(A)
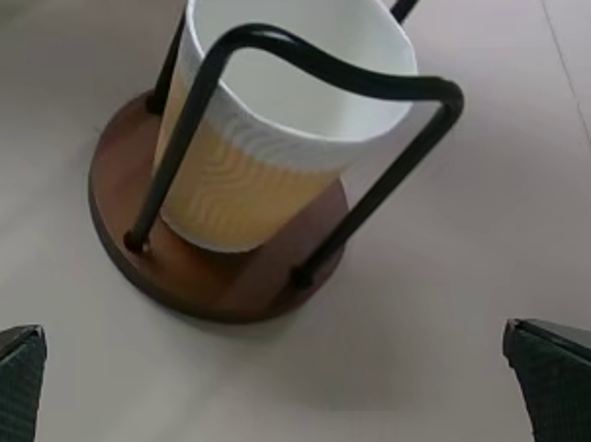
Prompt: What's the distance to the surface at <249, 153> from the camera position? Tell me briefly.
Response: About 220 millimeters from the camera.

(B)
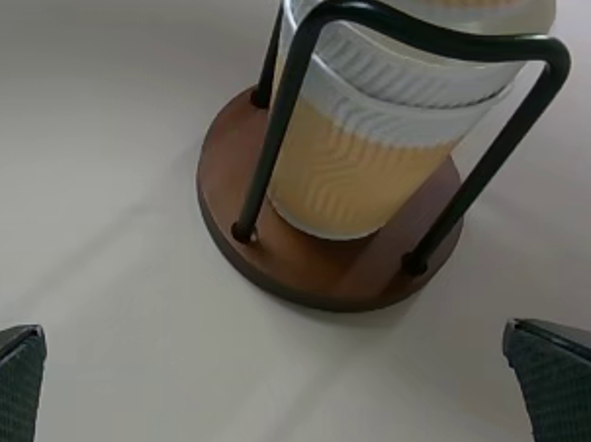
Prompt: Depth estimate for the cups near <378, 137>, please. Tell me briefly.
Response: About 224 millimeters.

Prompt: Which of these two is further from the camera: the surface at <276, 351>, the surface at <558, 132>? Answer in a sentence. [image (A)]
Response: The more distant is the surface at <558, 132>.

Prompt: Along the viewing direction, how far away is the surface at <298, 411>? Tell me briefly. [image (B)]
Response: Around 262 millimeters.

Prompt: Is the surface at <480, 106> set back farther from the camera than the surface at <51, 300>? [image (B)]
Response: No.

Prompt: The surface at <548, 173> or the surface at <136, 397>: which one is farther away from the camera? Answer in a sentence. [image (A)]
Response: The more distant is the surface at <548, 173>.

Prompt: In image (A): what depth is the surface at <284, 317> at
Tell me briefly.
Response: 293 millimeters or so.

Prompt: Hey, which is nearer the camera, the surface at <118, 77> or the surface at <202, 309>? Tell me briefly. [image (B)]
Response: Closer: the surface at <202, 309>

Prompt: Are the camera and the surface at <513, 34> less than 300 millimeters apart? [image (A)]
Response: No.

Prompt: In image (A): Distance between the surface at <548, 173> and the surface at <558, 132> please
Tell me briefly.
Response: approx 30 millimeters

